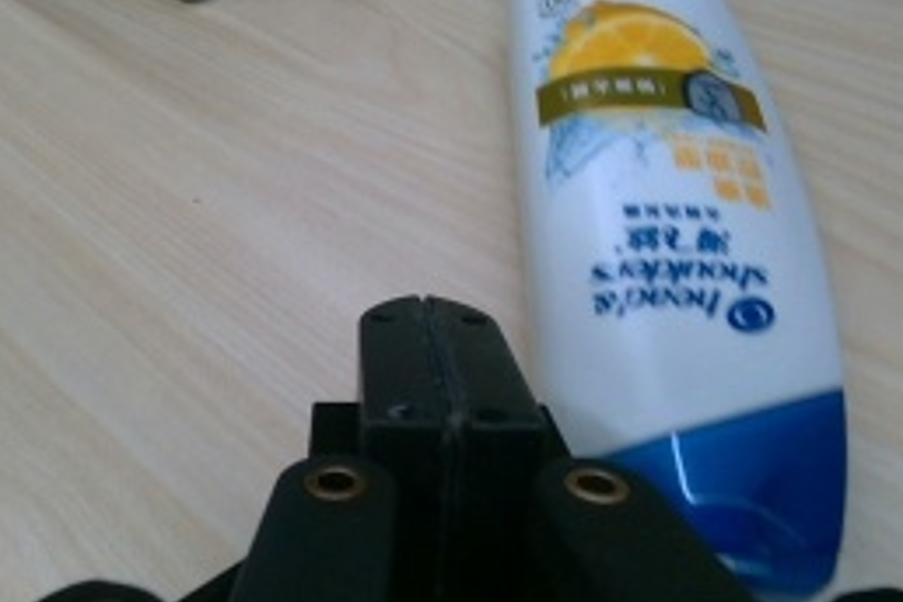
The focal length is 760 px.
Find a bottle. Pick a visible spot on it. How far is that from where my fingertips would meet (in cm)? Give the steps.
Where the fingertips would meet: at (405, 345), depth ≈ 11.2 cm
Bottle: at (677, 292), depth ≈ 14.1 cm
Ahead = object depth − fingertip depth = 14.1 − 11.2 = 2.9 cm
Right of the fingertips ≈ 5.3 cm
Down from the fingertips ≈ -0.8 cm
Distance = √(ahead² + right² + down²) = √(2.9² + 5.3² + (-0.8)²) = 6.1 cm
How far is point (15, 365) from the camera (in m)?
0.192
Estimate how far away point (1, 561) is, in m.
0.165
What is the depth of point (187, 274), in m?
0.201
